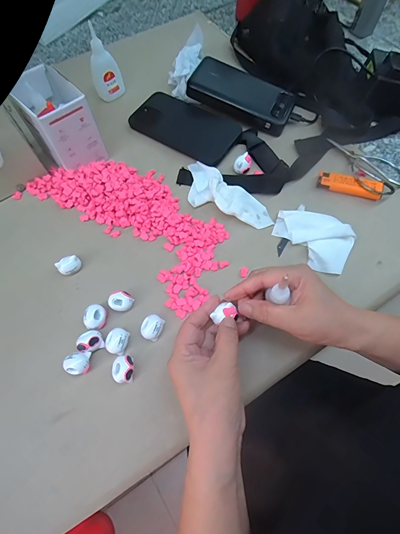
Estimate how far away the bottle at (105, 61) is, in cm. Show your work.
Edge pixels: (88, 21), (114, 100)
Real span across the line of sight ≈ 12.5 cm
Apparent span = √((114 - 88)² + (100 - 21)²) = 83 px
Focal length ≈ 300 px
Distance = focal length × real span / apparent span = 300 × 12.5 / 83 = 45.2 cm
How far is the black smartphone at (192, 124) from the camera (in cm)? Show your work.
Edge pixels: (139, 106), (231, 148)
Real span across the line of sight ≈ 15.0 cm
Apparent span = √((231 - 139)² + (148 - 106)²) = 101 px
Distance = focal length × real span / apparent span = 300 × 15.0 / 101 = 44.6 cm
